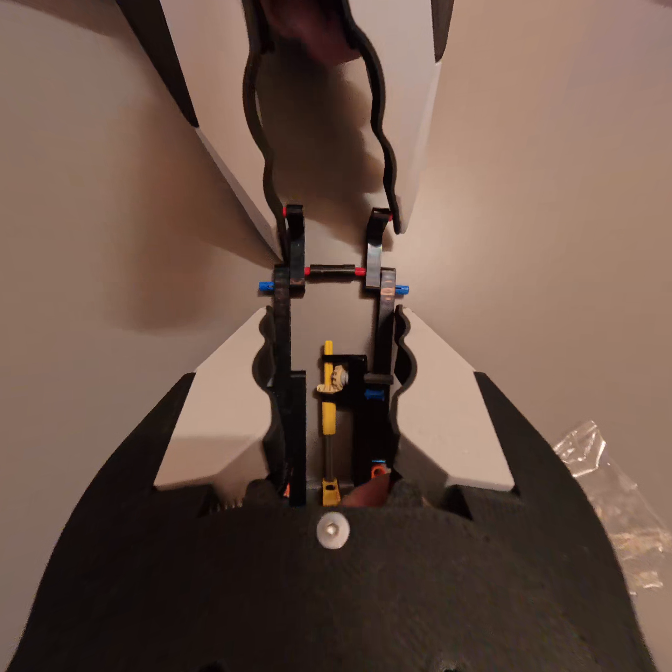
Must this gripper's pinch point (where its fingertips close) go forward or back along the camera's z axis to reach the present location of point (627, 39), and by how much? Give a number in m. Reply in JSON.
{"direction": "forward", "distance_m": 0.019}

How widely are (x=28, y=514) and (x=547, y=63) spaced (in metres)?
0.380

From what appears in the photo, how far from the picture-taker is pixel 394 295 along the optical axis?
15.0 centimetres

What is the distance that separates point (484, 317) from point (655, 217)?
12.1cm

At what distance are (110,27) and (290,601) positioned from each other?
269mm

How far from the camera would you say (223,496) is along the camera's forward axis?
64mm

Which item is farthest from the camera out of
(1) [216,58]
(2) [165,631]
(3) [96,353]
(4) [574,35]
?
(4) [574,35]

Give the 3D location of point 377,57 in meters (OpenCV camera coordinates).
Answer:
(0.014, -0.094, 0.095)

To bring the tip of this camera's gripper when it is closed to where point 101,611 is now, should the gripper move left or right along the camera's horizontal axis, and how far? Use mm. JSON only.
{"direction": "left", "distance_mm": 34}

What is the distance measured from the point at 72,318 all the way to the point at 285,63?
0.184 m

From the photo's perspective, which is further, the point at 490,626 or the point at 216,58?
the point at 216,58

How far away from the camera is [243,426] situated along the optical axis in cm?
7.2

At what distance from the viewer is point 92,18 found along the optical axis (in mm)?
157

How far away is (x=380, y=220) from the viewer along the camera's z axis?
142 mm

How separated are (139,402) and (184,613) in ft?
0.445

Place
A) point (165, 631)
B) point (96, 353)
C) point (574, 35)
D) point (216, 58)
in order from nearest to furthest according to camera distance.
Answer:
point (165, 631) → point (216, 58) → point (96, 353) → point (574, 35)

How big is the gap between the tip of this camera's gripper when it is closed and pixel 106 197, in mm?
139

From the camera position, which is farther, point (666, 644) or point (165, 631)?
point (666, 644)

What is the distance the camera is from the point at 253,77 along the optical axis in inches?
4.13

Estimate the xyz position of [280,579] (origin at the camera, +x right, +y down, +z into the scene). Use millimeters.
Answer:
(-9, 38, 44)

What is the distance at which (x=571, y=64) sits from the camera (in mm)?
169

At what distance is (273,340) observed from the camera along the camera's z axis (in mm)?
128

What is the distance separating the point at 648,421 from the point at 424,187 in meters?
0.185

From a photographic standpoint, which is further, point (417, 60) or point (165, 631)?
point (417, 60)

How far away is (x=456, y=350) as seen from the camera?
15.8 centimetres

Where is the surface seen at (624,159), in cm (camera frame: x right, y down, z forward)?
(17.2, -10.5, 16.8)

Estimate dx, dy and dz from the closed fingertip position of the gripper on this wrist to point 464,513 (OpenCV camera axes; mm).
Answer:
(26, 51, -94)
